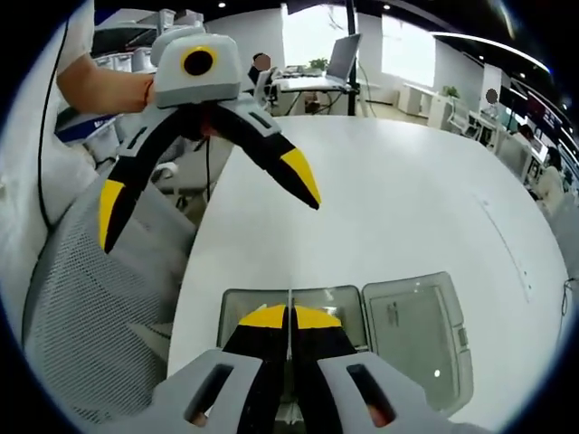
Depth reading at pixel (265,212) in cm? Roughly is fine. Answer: 28 cm.
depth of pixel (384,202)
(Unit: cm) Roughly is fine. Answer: 28 cm.
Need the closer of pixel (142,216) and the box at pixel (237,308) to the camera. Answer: The box at pixel (237,308).
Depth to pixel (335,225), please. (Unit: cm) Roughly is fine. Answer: 25 cm.
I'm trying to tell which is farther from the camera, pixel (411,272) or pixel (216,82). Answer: Pixel (411,272).
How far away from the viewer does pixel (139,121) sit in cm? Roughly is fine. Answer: 11 cm.
